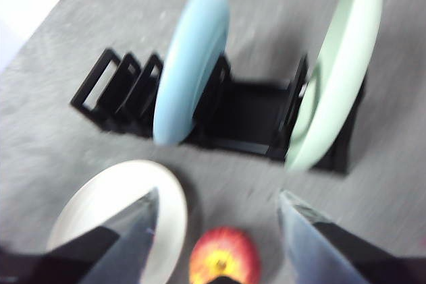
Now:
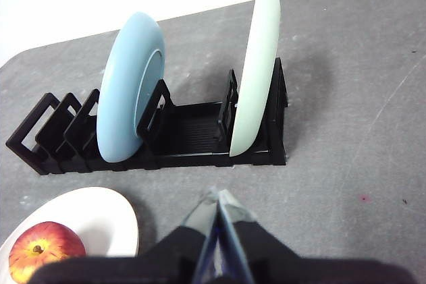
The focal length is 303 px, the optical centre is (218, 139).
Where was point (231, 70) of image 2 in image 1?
[304, 56]
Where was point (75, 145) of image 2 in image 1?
[133, 113]
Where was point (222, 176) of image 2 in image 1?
[274, 175]
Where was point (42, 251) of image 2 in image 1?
hidden
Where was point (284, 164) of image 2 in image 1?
[346, 174]
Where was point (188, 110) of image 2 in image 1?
[248, 87]
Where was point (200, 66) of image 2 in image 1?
[267, 25]
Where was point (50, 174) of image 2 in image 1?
[110, 132]
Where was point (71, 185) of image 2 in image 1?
[129, 150]
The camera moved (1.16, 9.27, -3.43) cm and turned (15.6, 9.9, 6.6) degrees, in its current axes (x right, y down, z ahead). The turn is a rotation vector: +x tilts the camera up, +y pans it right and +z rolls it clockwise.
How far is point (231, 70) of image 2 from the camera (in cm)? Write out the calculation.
In image 1: (304, 56)
Lens distortion: small
Without the rotation = (304, 56) rotated by (-15.6, -9.9, -6.6) degrees = (242, 136)
Disparity in y = 136 - 70 = 66 px
Pixels from centre = 136 - 139 = -3 px
Depth = (focal length * move down - pixels from centre * move ahead) / disparity = (303 * 9.27 - (-3) * (-3.43)) / 66 = (2808.81 - 10.29) / 66 = 2798.52 / 66 = 42.4 cm
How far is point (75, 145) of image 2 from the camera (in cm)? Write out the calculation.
In image 1: (133, 113)
Lens distortion: small
Without the rotation = (133, 113) rotated by (-15.6, -9.9, -6.6) degrees = (73, 212)
Disparity in y = 212 - 145 = 67 px
Pixels from centre = 212 - 139 = 73 px
Depth = (focal length * move down - pixels from centre * move ahead) / disparity = (303 * 9.27 - 73 * (-3.43)) / 67 = (2808.81 - (-250.39)) / 67 = 3059.2 / 67 = 45.7 cm
